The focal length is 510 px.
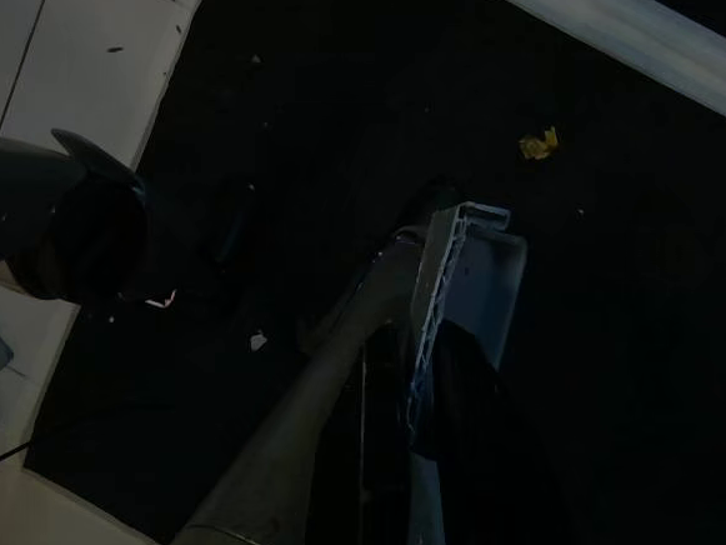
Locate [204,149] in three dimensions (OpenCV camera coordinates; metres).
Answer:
(-0.198, -0.155, 0.636)

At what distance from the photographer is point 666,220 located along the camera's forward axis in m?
0.579

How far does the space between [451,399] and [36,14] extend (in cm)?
78.3

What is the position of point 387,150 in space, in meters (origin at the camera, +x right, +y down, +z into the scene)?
(0.032, -0.151, 0.620)

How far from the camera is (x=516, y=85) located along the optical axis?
1.894 ft

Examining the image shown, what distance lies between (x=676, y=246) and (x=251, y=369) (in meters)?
0.557

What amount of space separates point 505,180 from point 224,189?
0.347m

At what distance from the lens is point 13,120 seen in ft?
2.215

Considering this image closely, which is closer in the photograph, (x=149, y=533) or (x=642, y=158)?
(x=642, y=158)

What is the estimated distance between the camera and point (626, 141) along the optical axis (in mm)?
570

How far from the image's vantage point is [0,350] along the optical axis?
74.8 cm

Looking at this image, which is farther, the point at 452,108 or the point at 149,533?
the point at 149,533

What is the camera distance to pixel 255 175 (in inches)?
24.72

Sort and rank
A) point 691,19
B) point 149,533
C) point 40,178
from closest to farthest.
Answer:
point 40,178 < point 691,19 < point 149,533

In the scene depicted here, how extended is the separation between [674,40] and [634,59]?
4.3cm

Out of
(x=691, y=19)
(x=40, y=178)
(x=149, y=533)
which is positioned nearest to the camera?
(x=40, y=178)

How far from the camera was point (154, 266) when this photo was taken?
0.392 metres

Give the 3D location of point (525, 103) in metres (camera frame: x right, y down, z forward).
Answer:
(0.190, -0.198, 0.579)

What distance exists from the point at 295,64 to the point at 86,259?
1.264 ft

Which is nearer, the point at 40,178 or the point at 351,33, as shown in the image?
the point at 40,178

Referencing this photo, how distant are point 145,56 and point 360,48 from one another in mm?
269

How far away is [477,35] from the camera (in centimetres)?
57.5

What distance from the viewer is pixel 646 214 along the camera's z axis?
0.580 metres
